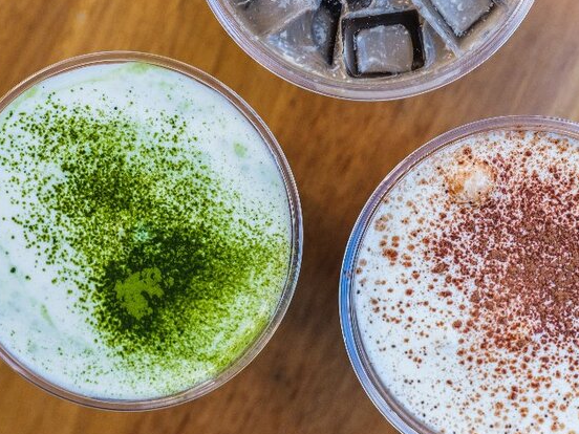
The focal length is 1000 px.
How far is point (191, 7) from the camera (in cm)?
28.1
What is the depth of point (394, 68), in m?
0.264
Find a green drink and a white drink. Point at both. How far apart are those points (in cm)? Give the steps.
Green drink: pixel (124, 231), depth ≈ 26.2 cm
White drink: pixel (518, 290), depth ≈ 26.5 cm
Offset in the image plane ≈ 10.5 cm
Depth offset = 26.5 − 26.2 = 0.3 cm
Distance = √(offset in the image plane² + depth offset²) = √(10.5² + 0.3²) = 10.5 cm
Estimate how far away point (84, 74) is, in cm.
26.7
